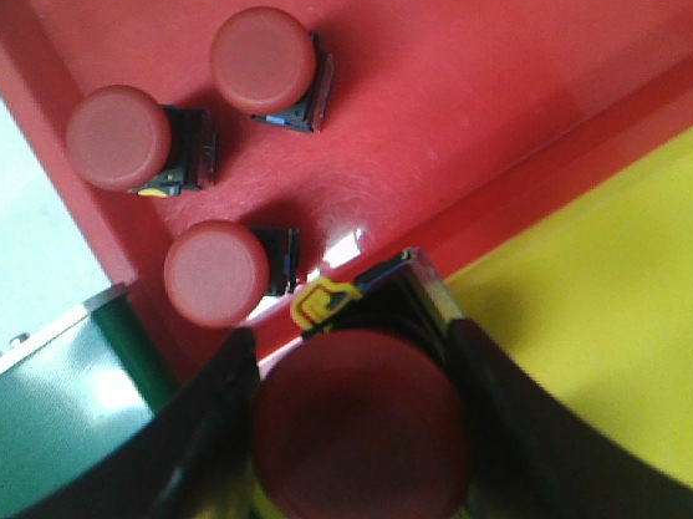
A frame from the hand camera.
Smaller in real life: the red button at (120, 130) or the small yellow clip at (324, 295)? small yellow clip
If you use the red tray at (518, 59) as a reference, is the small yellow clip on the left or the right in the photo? left
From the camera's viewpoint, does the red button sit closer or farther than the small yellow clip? farther
